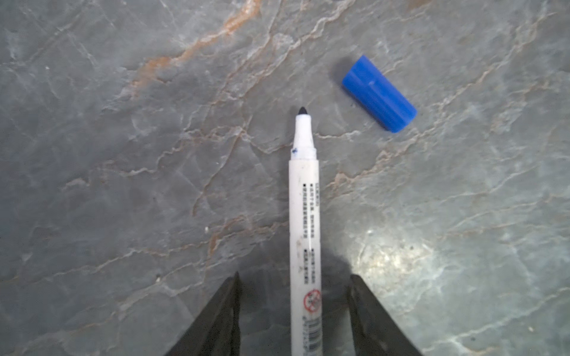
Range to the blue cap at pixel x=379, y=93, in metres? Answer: 0.087 metres
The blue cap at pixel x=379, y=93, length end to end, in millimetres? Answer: 34 millimetres
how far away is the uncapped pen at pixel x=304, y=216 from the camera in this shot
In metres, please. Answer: 0.086 metres
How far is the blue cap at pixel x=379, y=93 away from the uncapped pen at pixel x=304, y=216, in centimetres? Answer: 5.9 centimetres
